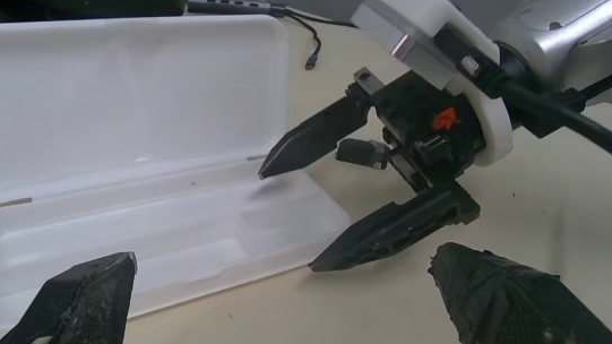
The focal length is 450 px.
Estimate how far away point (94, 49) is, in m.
0.238
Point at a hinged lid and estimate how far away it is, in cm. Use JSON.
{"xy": [50, 109], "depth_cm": 24.4}
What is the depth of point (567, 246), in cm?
29.1
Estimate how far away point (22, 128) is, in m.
0.242
